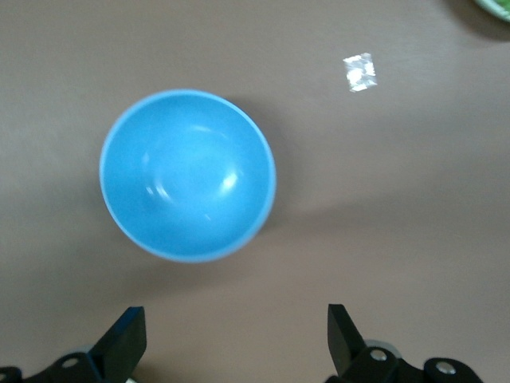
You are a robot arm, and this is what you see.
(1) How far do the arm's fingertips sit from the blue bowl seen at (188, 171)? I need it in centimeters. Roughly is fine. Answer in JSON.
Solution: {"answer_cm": 15}
